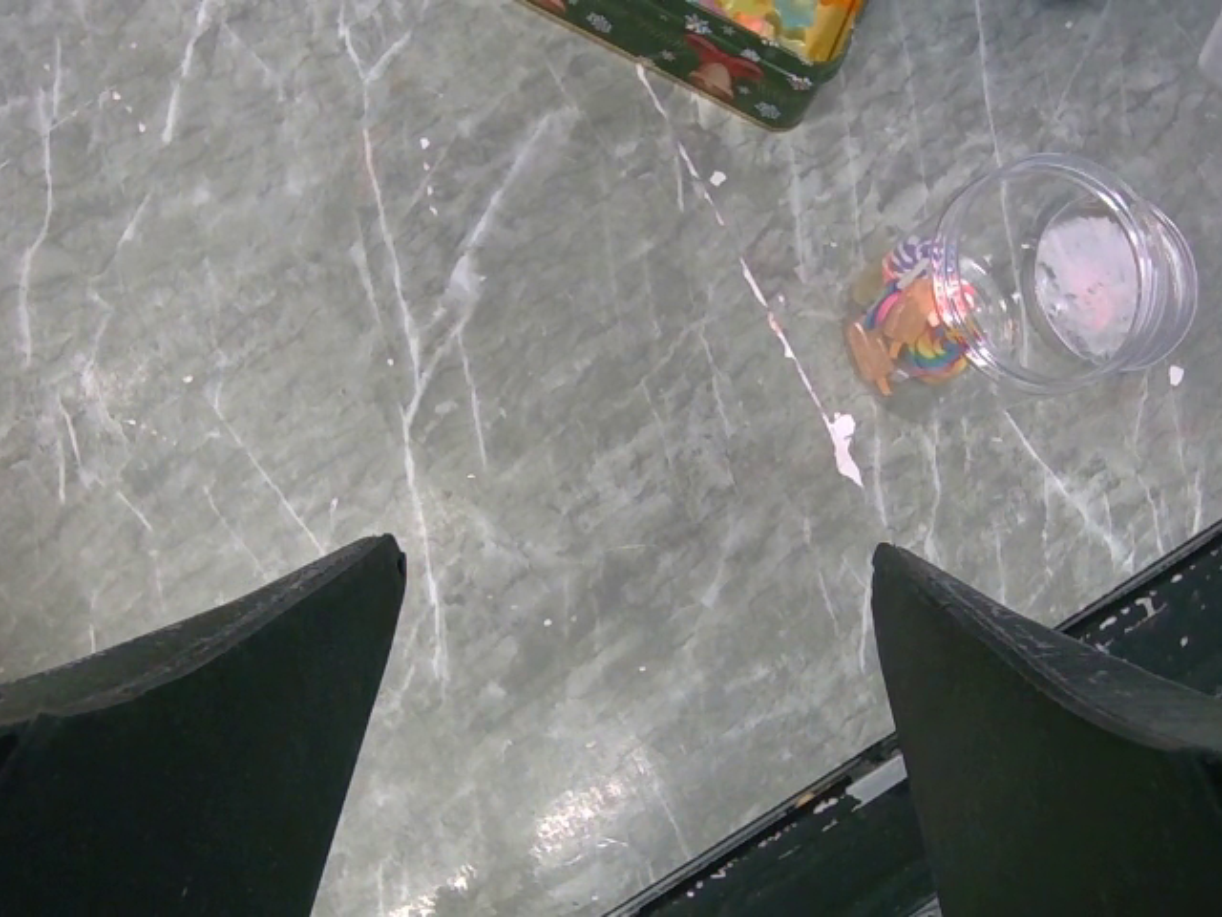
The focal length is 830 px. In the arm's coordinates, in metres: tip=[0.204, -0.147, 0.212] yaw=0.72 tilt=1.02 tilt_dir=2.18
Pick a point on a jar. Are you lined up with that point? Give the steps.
Jar: at (1035, 297)
Where the gripper would land if lowered vertically: (565, 563)
Error right in the image ≈ 0.219 m
Error up in the image ≈ 0.128 m
Image right, in the arm's axes = (cos(yaw), sin(yaw)) = (cos(0.72), sin(0.72)) = (0.752, 0.659)
Image up, in the arm's axes = (-sin(yaw), cos(yaw)) = (-0.659, 0.752)
Move = error right · image right + error up · image up = 0.219 · (0.752, 0.659) + 0.128 · (-0.659, 0.752) = (0.080, 0.241) m
Goal = tip + move = (0.204, -0.147) + (0.080, 0.241) = (0.284, 0.094) m
Length of the move = √(0.080² + 0.241²) = 0.254 m
Lined up (within 0.02 m)? 0.254 ≥ 0.02, so no
